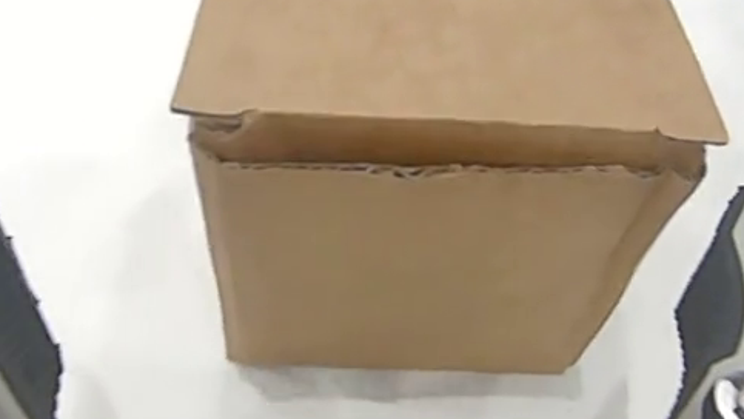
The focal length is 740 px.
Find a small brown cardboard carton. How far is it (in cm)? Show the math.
Location: (442, 117)
Edge pixels: (171, 104), (726, 129)
Span in the image = √((726 - 171)² + (129 - 104)²) = 556 px
Real span ≈ 8.0 cm
Distance = focal length × real span / span in the image = 740 × 8.0 / 556 = 10.6 cm
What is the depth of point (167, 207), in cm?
20.4
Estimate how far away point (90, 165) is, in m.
0.212
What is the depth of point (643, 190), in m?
0.115
